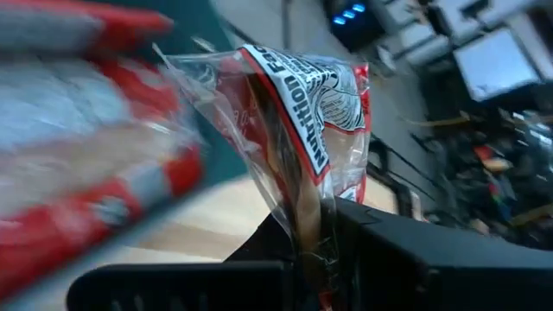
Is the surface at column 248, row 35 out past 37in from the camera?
yes
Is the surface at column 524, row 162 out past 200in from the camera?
no
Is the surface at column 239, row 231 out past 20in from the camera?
no
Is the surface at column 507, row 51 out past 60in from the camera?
yes
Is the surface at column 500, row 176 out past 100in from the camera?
yes
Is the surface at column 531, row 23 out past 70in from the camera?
yes
